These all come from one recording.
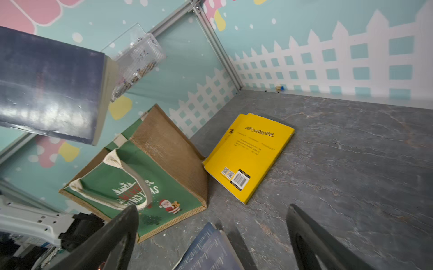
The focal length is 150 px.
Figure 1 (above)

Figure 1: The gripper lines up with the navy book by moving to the left.
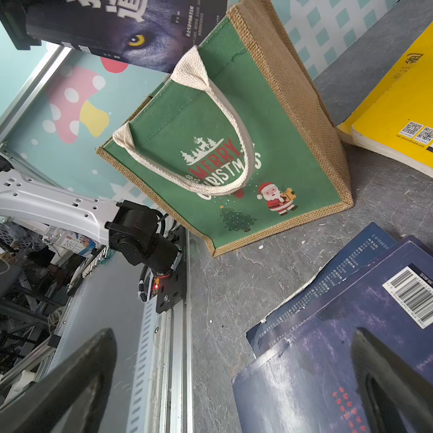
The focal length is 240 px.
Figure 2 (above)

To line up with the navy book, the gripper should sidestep right.
